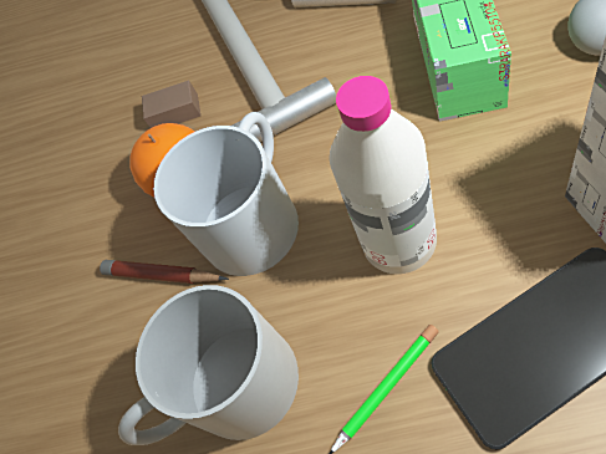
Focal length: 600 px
From the lens, the hammer at 245,52 is about 59.9 cm away.
From the lens, the marker at 157,271 is about 52.1 cm away.
From the lens, the spot at pixel 248,61 is about 59.2 cm away.
From the lens, the spot at pixel 217,215 is about 54.3 cm away.
From the lens, the spot at pixel 232,370 is about 47.5 cm away.
From the lens, the spot at pixel 207,120 is about 60.4 cm away.
Measured from the camera, the spot at pixel 199,363 is 48.4 cm away.
